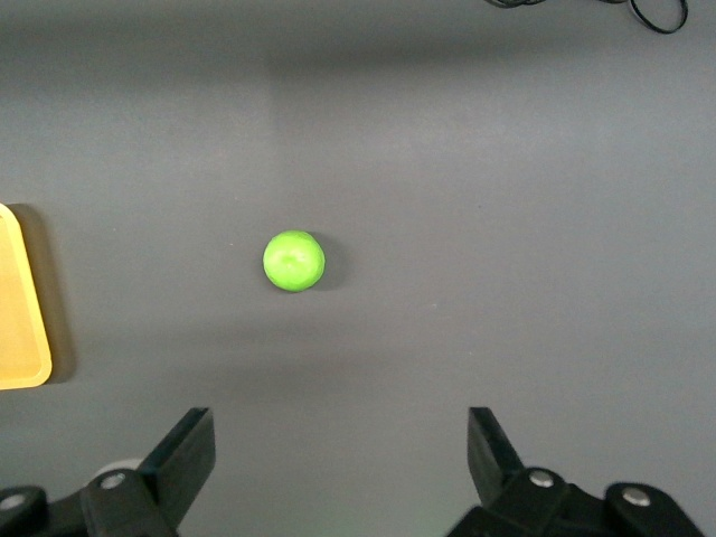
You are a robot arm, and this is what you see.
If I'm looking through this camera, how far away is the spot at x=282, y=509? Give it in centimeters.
66.6 centimeters from the camera.
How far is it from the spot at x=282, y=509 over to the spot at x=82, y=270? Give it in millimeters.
About 465 millimeters apart.
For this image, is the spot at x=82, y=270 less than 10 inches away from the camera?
Nope.
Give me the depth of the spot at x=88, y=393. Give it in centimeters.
Roughly 64.3 centimeters from the viewpoint.
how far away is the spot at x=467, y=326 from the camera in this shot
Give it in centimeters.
Somewhere near 60.6 centimeters.
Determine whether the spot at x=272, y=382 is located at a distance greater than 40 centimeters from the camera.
Yep.
